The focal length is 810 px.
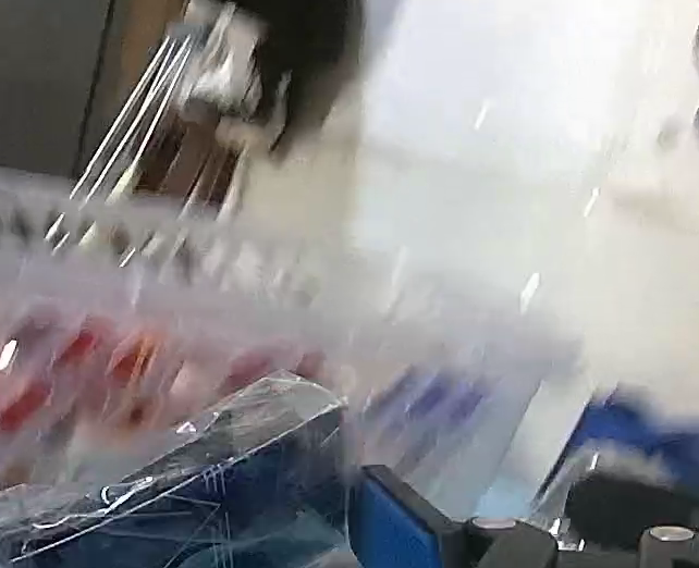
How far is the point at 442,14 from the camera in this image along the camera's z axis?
3.965ft

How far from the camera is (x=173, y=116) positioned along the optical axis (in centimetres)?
180.6

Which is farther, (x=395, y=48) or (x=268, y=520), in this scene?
(x=395, y=48)

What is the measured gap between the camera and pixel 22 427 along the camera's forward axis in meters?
0.217

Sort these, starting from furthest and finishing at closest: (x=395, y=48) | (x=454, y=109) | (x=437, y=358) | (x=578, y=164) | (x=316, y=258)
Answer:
(x=395, y=48) → (x=454, y=109) → (x=578, y=164) → (x=316, y=258) → (x=437, y=358)

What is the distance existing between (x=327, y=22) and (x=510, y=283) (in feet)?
1.962

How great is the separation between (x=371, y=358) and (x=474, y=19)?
1.011 meters

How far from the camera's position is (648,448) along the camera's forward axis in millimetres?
775

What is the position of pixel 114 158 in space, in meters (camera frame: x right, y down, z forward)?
(-0.558, -0.306, 1.882)

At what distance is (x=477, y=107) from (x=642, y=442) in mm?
549

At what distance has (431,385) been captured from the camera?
25.9 cm

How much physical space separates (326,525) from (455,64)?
1108 mm

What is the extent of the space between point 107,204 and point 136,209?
15 millimetres

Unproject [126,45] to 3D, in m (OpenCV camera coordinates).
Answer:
(-0.724, -0.810, 2.576)

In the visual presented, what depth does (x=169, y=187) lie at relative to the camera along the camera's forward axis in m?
1.796

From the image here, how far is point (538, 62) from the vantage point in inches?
41.05

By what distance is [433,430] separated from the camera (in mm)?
269

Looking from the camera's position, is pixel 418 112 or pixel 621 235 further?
pixel 418 112

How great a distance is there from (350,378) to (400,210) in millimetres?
1010

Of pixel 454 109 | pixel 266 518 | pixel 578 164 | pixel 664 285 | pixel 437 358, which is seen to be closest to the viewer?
pixel 266 518

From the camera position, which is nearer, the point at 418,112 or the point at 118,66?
the point at 418,112

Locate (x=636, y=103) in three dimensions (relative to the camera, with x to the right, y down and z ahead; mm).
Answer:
(347, -208, 905)

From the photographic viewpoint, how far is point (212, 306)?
0.722ft
